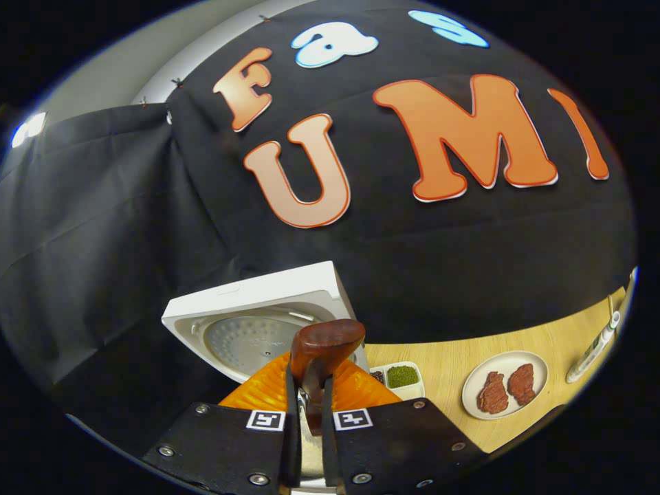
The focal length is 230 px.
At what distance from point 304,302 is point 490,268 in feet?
1.598

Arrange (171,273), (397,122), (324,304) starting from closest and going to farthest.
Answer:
(324,304) → (397,122) → (171,273)

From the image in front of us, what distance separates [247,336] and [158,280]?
2.312 ft

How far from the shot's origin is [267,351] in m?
0.216

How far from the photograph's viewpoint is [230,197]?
70.0 cm

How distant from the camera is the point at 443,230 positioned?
17.86 inches

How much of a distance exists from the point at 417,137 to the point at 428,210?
7.11 inches

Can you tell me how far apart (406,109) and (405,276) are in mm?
448

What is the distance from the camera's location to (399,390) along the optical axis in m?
0.360

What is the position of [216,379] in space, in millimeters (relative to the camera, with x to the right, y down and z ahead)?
(-510, 700, 750)

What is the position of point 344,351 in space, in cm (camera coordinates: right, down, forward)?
(0.7, 5.1, 8.6)

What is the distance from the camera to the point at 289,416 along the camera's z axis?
0.062m

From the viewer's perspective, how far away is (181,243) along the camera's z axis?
708 millimetres

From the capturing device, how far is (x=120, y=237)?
51.9cm

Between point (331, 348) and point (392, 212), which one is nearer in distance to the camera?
point (331, 348)

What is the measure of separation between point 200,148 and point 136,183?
29.6 cm

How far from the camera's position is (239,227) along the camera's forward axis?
74.4cm

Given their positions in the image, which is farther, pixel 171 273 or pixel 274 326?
pixel 171 273

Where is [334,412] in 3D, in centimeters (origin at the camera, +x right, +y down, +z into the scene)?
(0.4, 7.5, 6.5)

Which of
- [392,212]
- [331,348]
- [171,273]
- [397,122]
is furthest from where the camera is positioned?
[171,273]

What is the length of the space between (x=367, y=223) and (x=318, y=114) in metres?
0.328

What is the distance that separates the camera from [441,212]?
439 mm

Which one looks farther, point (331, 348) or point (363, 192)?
point (363, 192)
